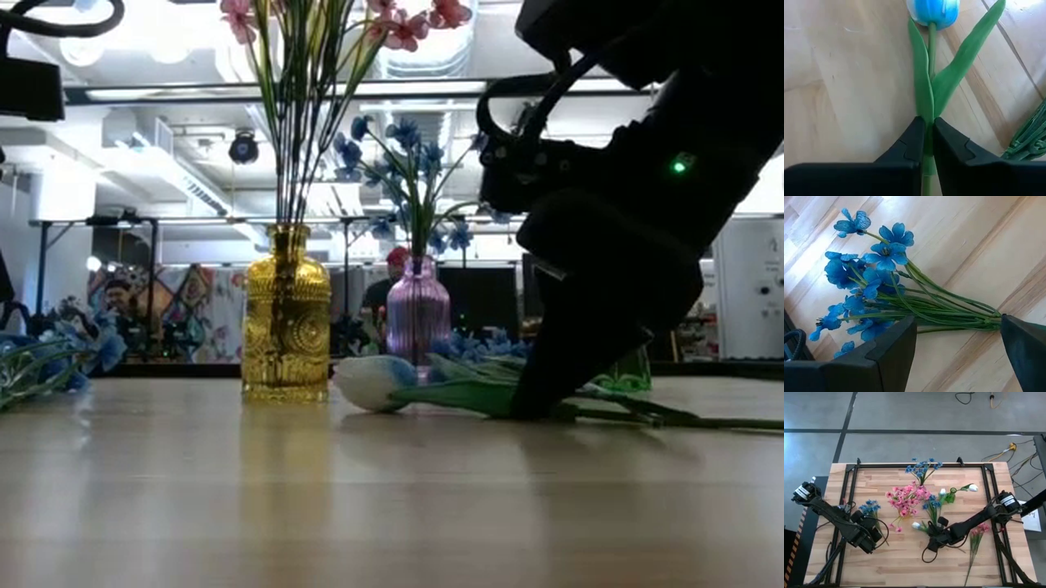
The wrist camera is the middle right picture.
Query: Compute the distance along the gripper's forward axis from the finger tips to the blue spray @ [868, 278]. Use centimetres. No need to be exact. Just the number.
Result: 8
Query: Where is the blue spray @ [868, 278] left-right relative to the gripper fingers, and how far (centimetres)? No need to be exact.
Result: left 8
